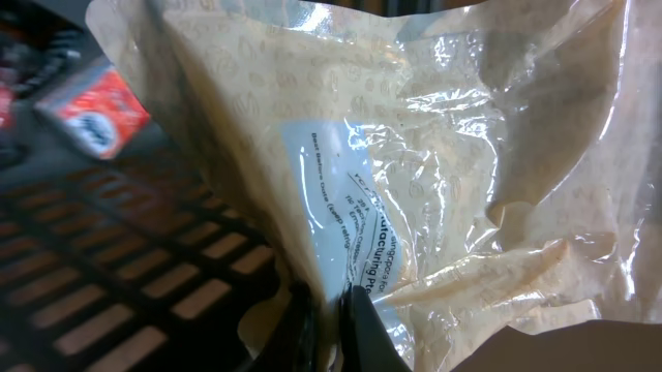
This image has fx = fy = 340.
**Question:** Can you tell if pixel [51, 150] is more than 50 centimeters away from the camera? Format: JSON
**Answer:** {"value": false}

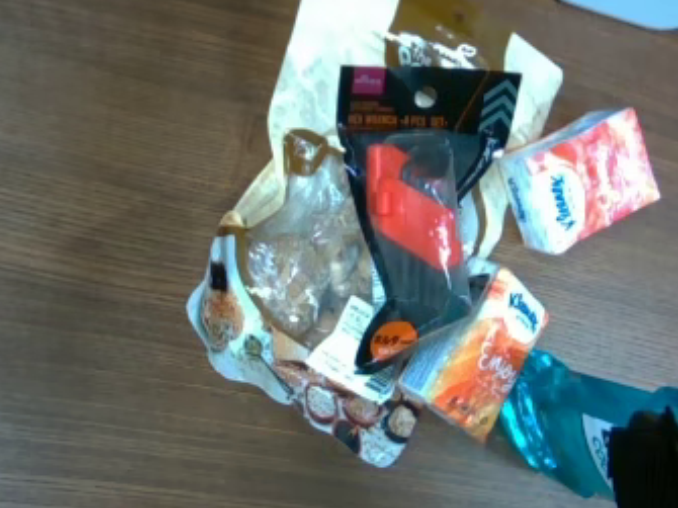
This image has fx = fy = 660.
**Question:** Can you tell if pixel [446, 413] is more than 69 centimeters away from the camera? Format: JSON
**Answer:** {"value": false}

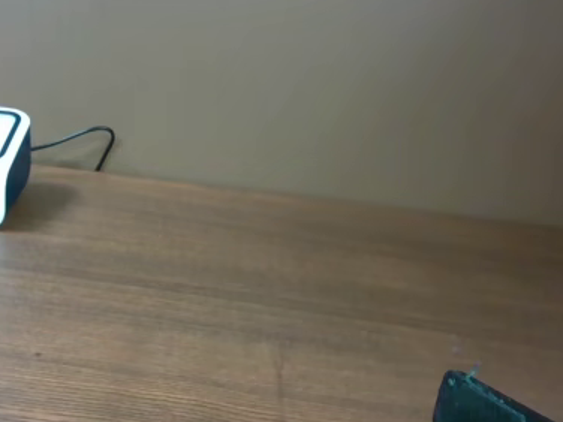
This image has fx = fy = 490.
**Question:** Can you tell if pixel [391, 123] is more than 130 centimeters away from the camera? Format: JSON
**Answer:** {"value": false}

